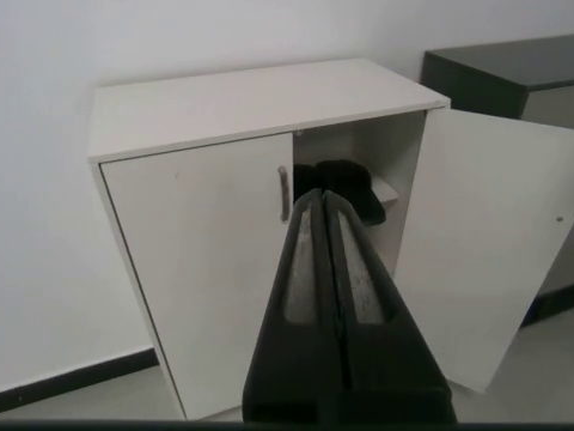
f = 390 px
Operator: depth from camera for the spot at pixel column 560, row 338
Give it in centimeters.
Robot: Looks like 101.6 cm.
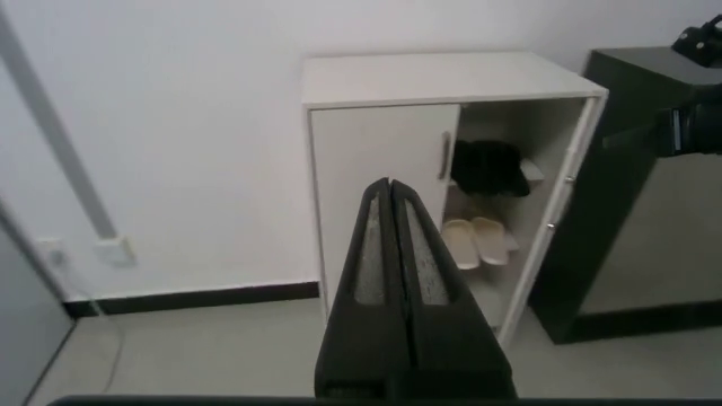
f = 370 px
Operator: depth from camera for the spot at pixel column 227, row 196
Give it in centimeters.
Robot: Looks like 85.8 cm.
